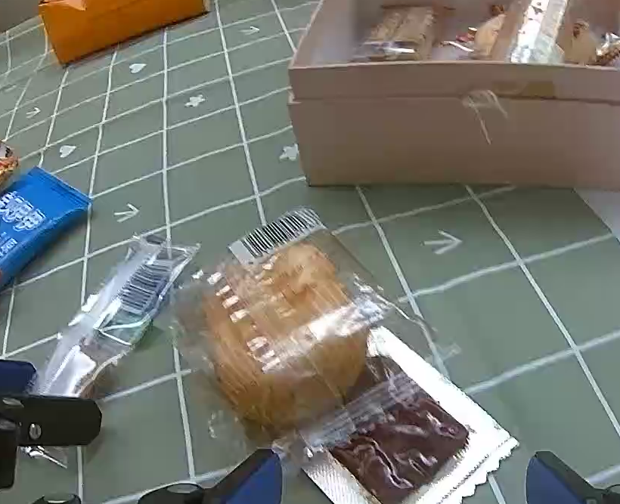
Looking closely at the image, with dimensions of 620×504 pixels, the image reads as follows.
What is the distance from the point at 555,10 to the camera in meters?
0.284

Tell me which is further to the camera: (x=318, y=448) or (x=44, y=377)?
(x=44, y=377)

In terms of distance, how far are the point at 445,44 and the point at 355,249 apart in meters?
0.174

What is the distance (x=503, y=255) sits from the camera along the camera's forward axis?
0.232 m

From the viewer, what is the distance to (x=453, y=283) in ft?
0.746

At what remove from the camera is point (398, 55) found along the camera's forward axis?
33.3cm

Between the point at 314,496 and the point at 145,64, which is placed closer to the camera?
the point at 314,496

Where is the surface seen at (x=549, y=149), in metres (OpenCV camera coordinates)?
(0.109, -0.050, 0.242)

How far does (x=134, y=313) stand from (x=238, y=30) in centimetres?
29.5

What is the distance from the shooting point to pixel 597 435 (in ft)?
0.556

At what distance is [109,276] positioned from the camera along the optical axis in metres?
0.275

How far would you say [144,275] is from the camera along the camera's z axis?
0.882 feet

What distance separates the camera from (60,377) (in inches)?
8.94

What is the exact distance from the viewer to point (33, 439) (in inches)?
6.84

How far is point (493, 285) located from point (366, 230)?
66 mm

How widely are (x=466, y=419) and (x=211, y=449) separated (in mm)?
94

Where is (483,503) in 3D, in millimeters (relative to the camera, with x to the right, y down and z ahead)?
(55, 81, 164)

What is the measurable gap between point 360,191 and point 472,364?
0.112m

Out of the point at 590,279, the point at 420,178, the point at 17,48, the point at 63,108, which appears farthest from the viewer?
the point at 17,48

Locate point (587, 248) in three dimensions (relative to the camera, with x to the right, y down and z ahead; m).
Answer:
(0.120, -0.004, 0.226)

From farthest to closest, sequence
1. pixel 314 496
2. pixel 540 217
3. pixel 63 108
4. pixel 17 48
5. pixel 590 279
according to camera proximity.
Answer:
pixel 17 48 → pixel 63 108 → pixel 540 217 → pixel 590 279 → pixel 314 496

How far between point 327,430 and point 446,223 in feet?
0.374

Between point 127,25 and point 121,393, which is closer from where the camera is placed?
point 121,393
